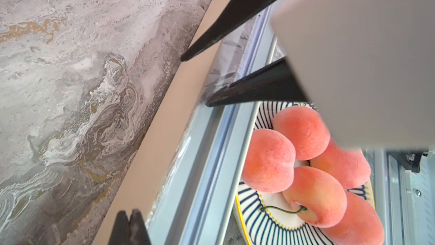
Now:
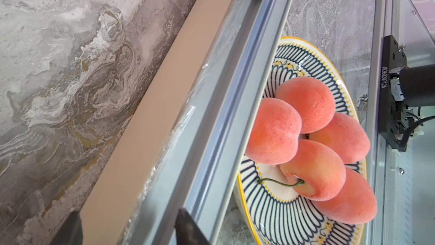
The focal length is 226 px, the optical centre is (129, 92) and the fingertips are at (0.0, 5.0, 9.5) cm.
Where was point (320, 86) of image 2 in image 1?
[312, 115]
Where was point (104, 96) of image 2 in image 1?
[111, 135]
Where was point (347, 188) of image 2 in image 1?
[350, 213]
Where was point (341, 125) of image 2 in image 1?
[339, 151]
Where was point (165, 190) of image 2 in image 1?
[165, 222]
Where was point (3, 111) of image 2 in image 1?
[24, 153]
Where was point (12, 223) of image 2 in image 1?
out of view
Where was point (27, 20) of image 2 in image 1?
[44, 73]
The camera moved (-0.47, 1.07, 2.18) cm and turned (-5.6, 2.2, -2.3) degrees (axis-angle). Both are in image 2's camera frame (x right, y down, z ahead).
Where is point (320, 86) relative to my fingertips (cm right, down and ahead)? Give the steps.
Same point in image 1: (312, 115)
Lens distortion: small
With the camera's turn undone = (312, 115) rotated by (5.6, -2.2, 2.3) degrees = (296, 99)
Shift in x = 296 − 320 = -24 px
Pixels from centre = 296 − 129 = 167 px
Depth = (focal length × move right − pixels from centre × move ahead) ÷ shift = (226 × (-0.47) − 167 × 2.18) ÷ (-24) = (-106.22 − 364.06) ÷ (-24) = -470.28 ÷ (-24) = 19.6 cm
Right of the camera = (x − centre x) × depth ÷ focal length = (320 − 129) × 19.6 ÷ 226 = 16.6 cm
Down from the camera = (y − centre y) × depth ÷ focal length = (86 − 92) × 19.6 ÷ 226 = -0.5 cm
Offset = (right, down, depth) − fingertips = (16.6, -0.5, 19.6) − (0.0, 5.0, 9.5) = (16.6, -5.5, 10.1) cm
Between the fingers? no
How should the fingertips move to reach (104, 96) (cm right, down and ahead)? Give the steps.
Same point in image 1: (111, 135)
Lens distortion: small, but non-square pixels can throw off triangulation
Depth ≈ 16.4 cm
Right of the camera = (x − centre x) × depth ÷ focal length = (104 − 129) × 16.4 ÷ 226 = -1.8 cm
Down from the camera = (y − centre y) × depth ÷ focal length = (96 − 92) × 16.4 ÷ 226 = 0.3 cm
Offset = (right, down, depth) − fingertips = (-1.8, 0.3, 16.4) − (0.0, 5.0, 9.5) = (-1.8, -4.7, 6.9) cm
Between the fingers? no
